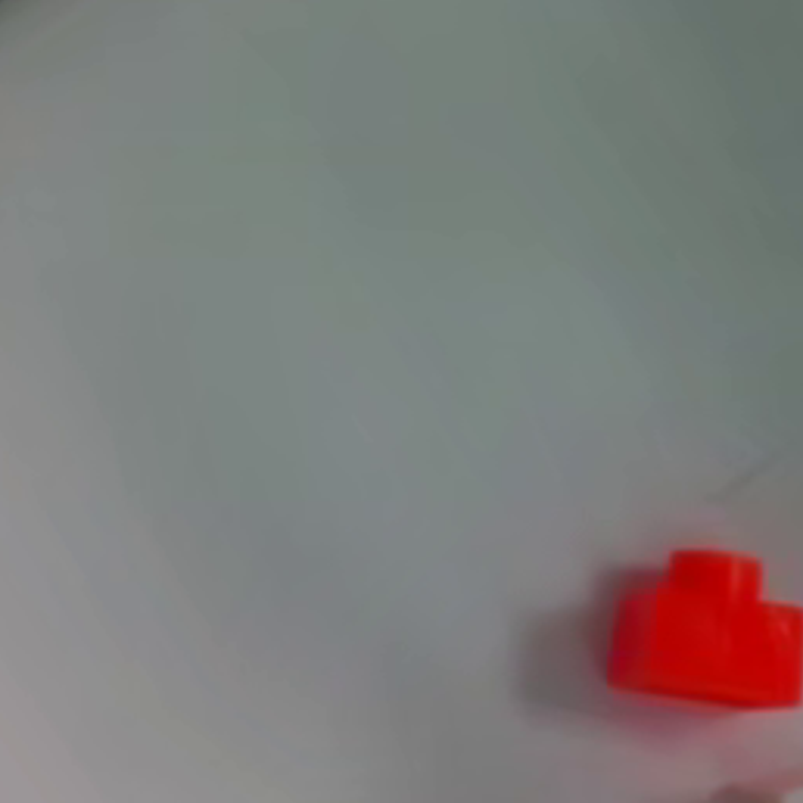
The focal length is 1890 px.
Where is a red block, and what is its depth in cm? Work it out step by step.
Pixel: (711, 636)
Opposite edges: (702, 704), (721, 553)
Apparent size = sqrt((721 - 702)**2 + (704 - 553)**2) = 152 px
Actual size ~ 1.5 cm
Distance from the camera = focal length * actual size / apparent size = 1890 * 1.5 / 152 = 18.7 cm
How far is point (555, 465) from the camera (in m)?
0.19
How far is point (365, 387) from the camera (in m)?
0.19
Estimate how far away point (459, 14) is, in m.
0.20
